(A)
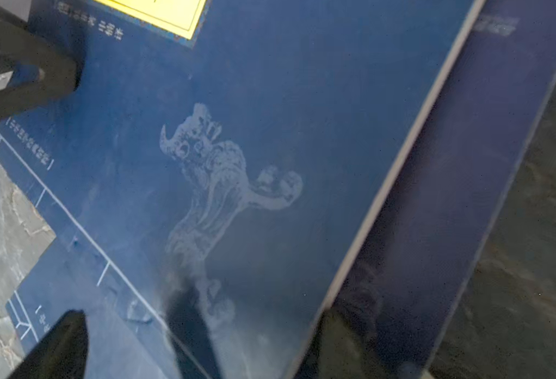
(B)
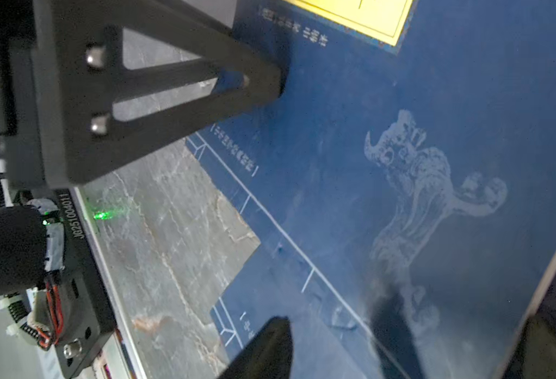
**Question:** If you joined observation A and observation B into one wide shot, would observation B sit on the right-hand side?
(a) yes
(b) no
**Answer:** (b)

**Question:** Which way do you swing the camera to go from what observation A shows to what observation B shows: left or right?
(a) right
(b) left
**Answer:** (b)

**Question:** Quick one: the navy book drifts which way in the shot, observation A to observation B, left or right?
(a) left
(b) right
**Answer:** (b)

